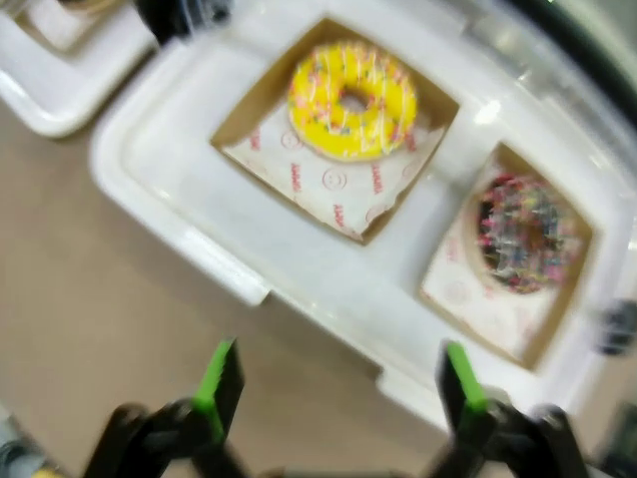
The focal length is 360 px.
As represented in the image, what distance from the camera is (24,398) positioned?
0.229 metres

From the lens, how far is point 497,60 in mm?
286

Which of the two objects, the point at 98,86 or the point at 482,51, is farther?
the point at 482,51

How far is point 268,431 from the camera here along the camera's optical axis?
0.819ft

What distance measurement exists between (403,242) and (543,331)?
146 millimetres

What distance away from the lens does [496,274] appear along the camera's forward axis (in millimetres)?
238

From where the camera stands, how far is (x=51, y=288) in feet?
0.801

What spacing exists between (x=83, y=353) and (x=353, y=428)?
22.6cm

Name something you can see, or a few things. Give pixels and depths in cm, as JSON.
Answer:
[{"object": "sprinkled dark donut", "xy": [523, 234], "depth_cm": 23.9}, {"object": "yellow donut", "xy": [352, 99], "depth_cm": 25.5}]

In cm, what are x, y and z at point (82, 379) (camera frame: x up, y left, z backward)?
(-11.4, 19.5, -23.9)

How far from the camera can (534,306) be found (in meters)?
0.271

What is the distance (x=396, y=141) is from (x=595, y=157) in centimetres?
24.0

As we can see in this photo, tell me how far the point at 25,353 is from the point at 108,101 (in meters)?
0.235

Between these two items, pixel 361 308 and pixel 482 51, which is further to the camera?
pixel 482 51

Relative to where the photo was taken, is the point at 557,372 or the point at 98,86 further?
the point at 557,372

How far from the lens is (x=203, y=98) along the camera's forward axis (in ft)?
0.850

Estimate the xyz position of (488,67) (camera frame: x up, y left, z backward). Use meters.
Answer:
(0.163, -0.160, -0.291)

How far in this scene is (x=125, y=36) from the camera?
259 millimetres
